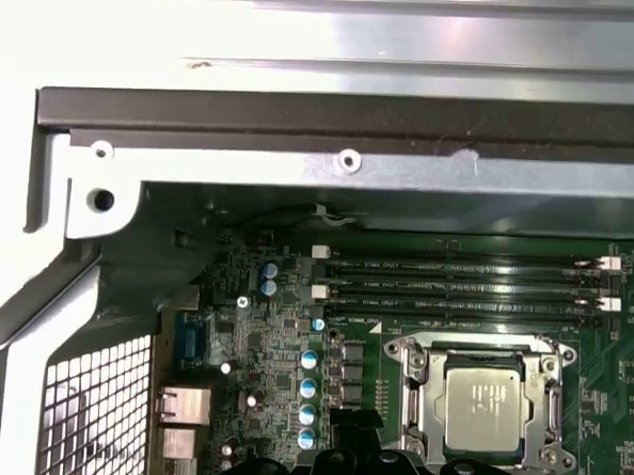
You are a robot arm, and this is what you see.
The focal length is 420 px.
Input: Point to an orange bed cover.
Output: not found
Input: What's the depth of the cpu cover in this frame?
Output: approximately 22 centimeters
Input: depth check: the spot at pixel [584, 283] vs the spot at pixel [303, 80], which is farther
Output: the spot at pixel [303, 80]
